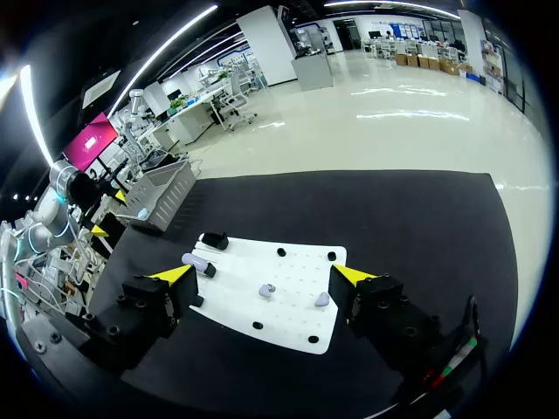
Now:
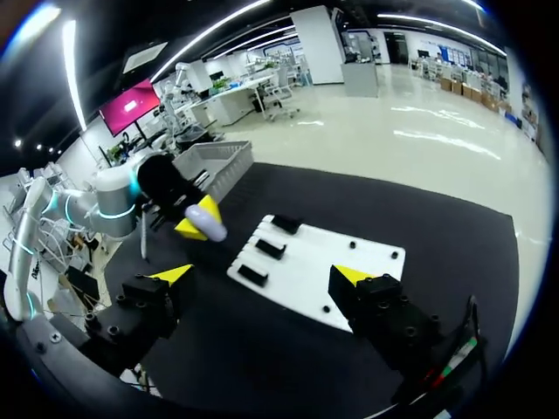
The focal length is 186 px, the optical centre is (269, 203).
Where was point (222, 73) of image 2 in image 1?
[179, 91]
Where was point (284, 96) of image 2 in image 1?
[239, 103]
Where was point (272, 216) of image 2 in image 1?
[202, 235]
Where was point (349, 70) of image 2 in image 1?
[301, 64]
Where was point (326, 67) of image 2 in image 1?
[278, 66]
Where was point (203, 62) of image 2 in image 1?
[160, 83]
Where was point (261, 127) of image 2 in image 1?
[222, 139]
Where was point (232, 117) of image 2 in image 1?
[193, 134]
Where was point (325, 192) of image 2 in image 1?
[257, 198]
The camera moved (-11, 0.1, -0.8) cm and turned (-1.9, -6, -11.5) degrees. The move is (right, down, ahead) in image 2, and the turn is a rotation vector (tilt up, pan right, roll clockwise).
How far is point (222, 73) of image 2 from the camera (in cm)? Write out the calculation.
Match in image 1: (179, 91)
Lens distortion: too large to triangulate
Depth by eye ≈ 492.3 cm
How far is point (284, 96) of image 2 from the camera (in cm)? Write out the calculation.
Match in image 1: (239, 103)
Lens distortion: too large to triangulate
Depth by eye ≈ 278.2 cm
